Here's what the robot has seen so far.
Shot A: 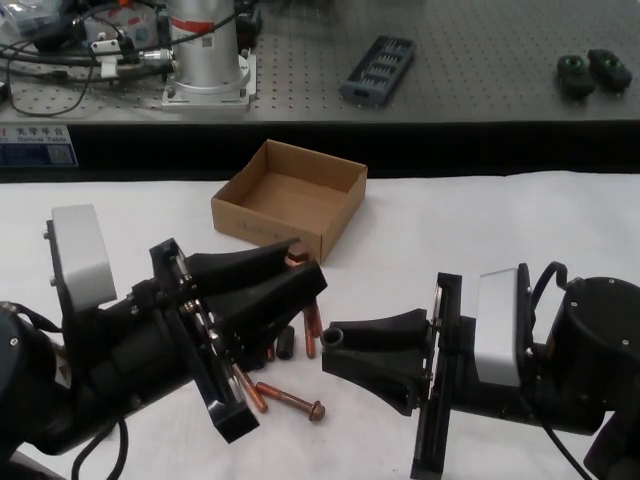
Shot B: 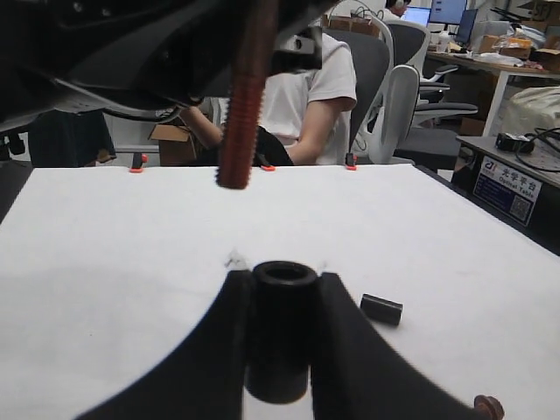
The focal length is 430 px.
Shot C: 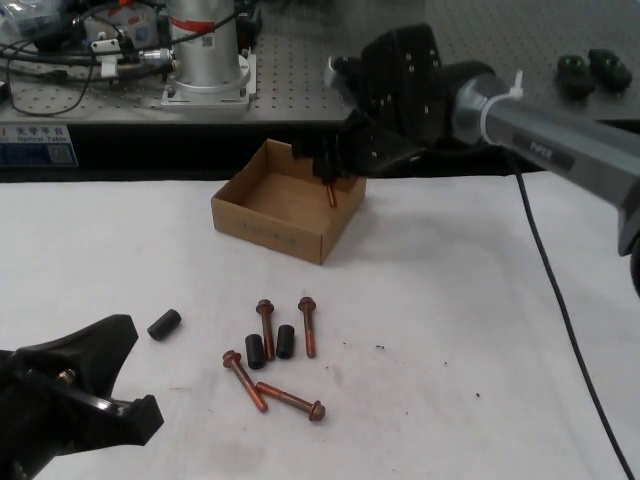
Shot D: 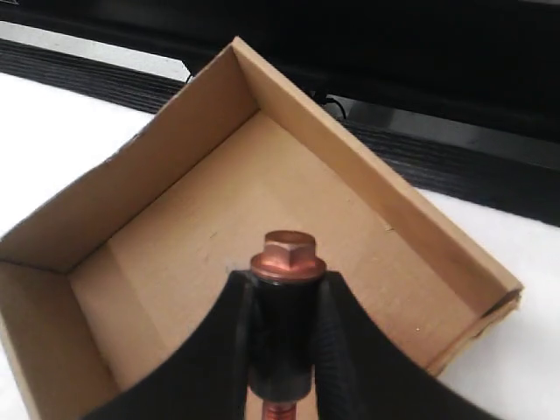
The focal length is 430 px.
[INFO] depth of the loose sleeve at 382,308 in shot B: 35.3 centimeters
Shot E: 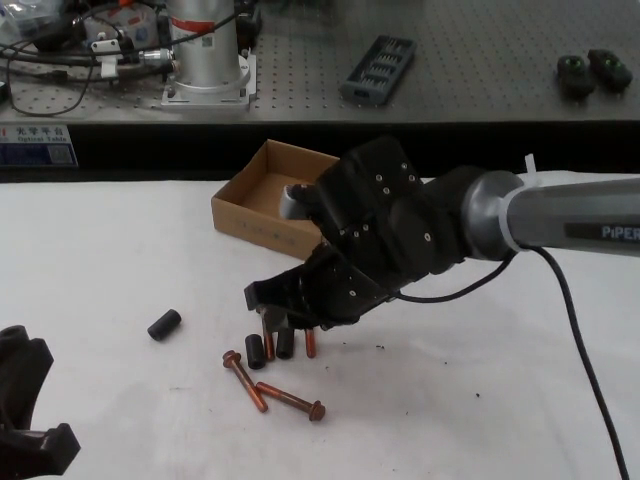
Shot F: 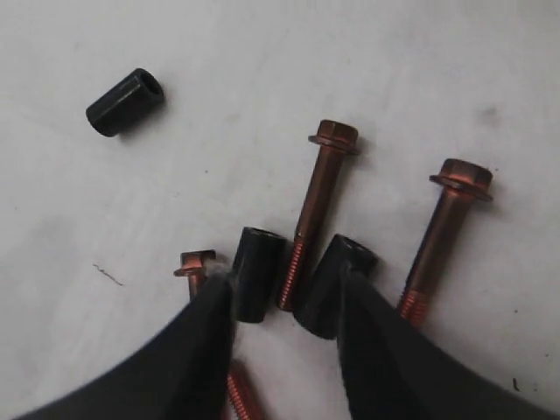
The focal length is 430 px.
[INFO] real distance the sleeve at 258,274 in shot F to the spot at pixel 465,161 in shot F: 8.6 centimeters
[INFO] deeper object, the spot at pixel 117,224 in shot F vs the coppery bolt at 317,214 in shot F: the spot at pixel 117,224 in shot F
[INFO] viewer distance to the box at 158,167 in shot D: 20.9 centimeters
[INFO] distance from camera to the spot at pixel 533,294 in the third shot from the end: 17.4 centimeters
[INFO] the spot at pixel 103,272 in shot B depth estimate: 38.3 centimeters
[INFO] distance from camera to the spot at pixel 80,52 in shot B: 11.9 centimeters
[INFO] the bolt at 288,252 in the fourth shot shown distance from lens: 10.1 centimeters
